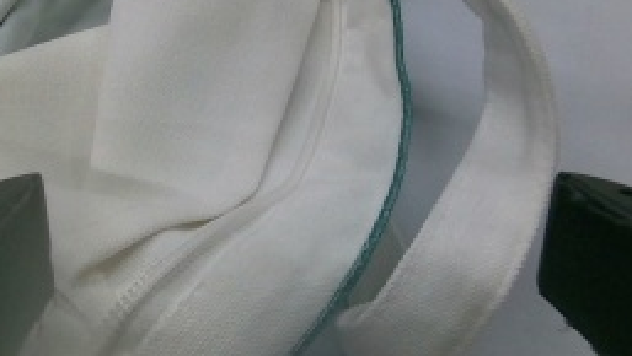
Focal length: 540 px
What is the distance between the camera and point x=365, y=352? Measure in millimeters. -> Depth: 126 mm.
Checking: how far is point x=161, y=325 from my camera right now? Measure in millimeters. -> The depth is 102 mm.
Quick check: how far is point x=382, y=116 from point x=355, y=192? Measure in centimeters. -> My estimate is 2.5 cm.
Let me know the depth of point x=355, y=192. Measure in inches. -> Maybe 5.5 in.
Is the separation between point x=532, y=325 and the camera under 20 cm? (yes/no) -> yes
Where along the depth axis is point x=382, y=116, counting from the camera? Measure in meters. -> The camera is 0.152 m from point x=382, y=116.
